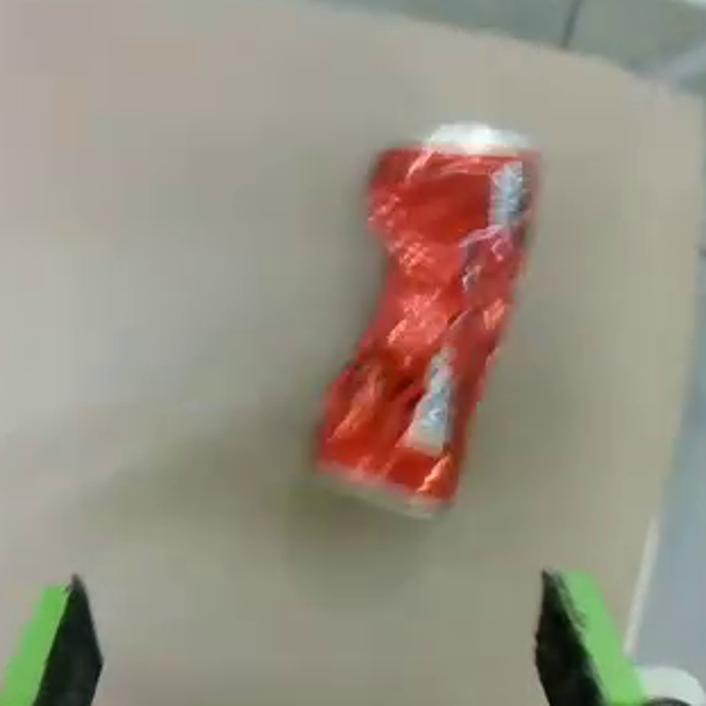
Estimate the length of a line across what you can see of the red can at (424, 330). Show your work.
Actual size ≈ 11.9 cm
Opposite edges: (390, 495), (465, 135)
Size in pixels = √((465 − 390)² + (495 − 135)²) = 368 px
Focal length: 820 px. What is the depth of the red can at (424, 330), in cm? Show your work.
Distance = focal length × actual size / size in pixels = 820 × 11.9 / 368 = 26.5 cm
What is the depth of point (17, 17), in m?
0.283
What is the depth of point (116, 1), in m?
0.286
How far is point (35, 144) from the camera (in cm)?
28.7
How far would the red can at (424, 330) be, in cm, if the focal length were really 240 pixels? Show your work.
Distance = focal length × actual size / size in pixels = 240 × 11.9 / 368 = 7.8 cm
